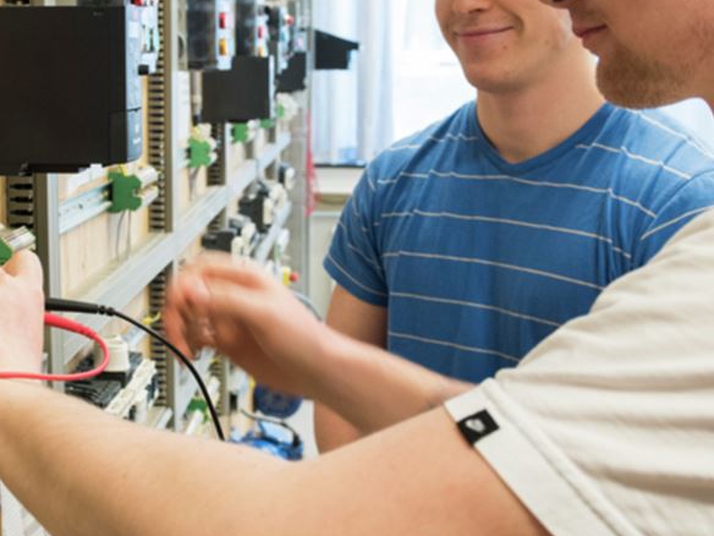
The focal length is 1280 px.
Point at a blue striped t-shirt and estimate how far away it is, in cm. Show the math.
Position in the image: (514, 240)
Edges: (388, 320), (684, 135)
Size in the image = √((684 − 388)² + (320 − 135)²) = 349 px
True size ≈ 36.9 cm
Depth = focal length × true size ÷ size in the image = 1280 × 36.9 ÷ 349 = 135.3 cm
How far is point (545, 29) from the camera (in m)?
1.362
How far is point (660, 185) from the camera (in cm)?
127.4
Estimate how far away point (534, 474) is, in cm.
65.0
